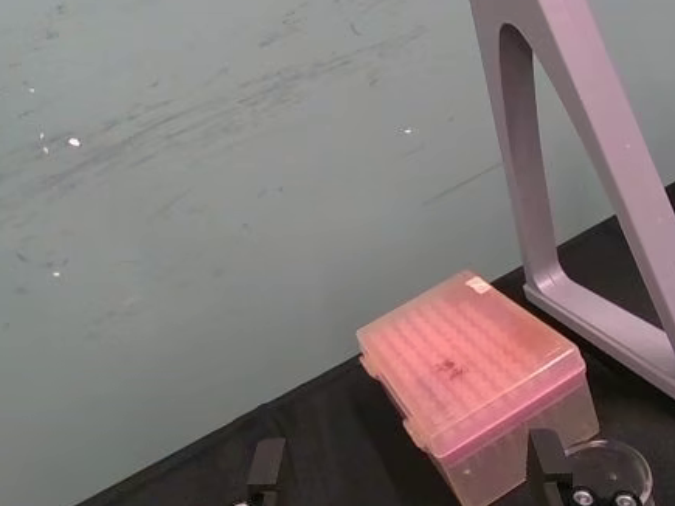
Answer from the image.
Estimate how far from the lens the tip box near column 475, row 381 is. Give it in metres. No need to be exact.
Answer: It's about 0.28 m away.
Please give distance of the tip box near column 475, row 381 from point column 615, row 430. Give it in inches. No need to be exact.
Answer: Close to 3 in.
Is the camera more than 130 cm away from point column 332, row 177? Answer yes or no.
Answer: No.
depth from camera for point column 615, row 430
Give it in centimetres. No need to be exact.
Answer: Somewhere near 29 cm.
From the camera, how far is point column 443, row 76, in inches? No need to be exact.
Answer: Close to 27 in.
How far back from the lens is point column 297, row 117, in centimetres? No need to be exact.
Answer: Close to 67 cm.
